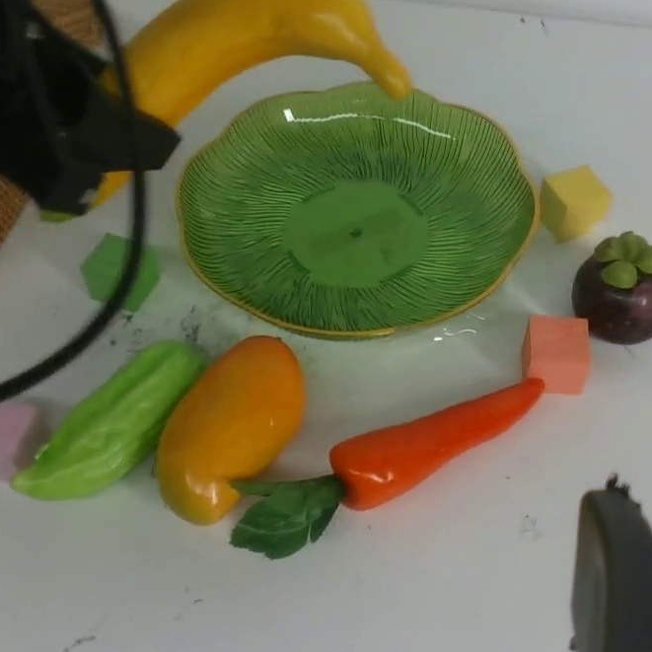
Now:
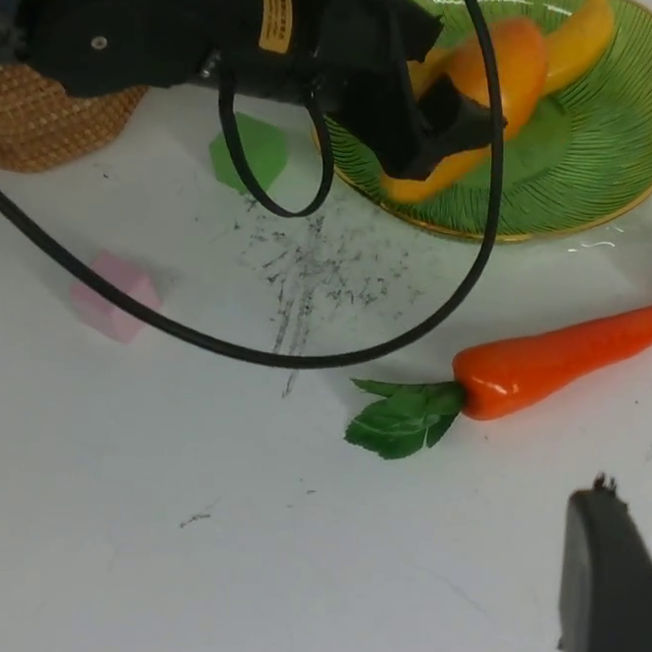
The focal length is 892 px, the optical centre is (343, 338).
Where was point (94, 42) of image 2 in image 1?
moved
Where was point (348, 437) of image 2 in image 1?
[234, 541]
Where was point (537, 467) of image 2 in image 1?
[419, 551]
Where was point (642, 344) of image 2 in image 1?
[507, 423]
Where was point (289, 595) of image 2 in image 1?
out of view
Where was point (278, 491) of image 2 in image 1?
[165, 604]
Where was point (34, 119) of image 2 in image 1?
out of view
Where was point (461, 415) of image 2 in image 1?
[341, 508]
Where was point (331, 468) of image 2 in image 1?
[217, 574]
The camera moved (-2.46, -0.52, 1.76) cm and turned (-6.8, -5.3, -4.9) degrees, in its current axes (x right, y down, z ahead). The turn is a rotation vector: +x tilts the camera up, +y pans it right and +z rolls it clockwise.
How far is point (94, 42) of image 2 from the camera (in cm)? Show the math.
In image 1: it moved, so can't triangulate
Depth: about 34.2 cm
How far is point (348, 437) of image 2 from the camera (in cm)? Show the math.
In image 1: (234, 541)
Lens distortion: small
With the camera's turn undone = (234, 541) rotated by (6.8, 5.3, 4.9) degrees = (306, 425)
Parallax in x = 306 - 348 = -42 px
Pixels from centre = 306 - 343 = -37 px
Depth = (focal length * move right - pixels from centre * move ahead) / parallax = (892 * (-2.46) - (-37) * 1.76) / (-42) = (-2194.32 - (-65.12)) / (-42) = -2129.2 / (-42) = 50.7 cm
